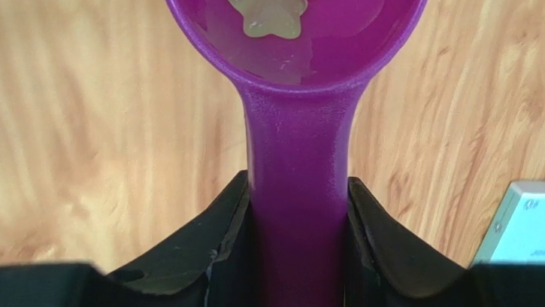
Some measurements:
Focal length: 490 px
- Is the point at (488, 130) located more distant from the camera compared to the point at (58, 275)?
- Yes.
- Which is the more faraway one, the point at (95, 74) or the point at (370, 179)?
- The point at (370, 179).
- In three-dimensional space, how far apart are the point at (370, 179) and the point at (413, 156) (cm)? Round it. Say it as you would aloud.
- Four centimetres.
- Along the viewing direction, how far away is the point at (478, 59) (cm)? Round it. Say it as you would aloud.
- Forty centimetres.
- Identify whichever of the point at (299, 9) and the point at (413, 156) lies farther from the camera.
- The point at (413, 156).
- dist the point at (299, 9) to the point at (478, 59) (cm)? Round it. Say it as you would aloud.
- Thirty-five centimetres.
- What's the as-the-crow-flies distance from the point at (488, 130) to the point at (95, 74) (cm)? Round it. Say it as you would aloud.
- Thirty-four centimetres.
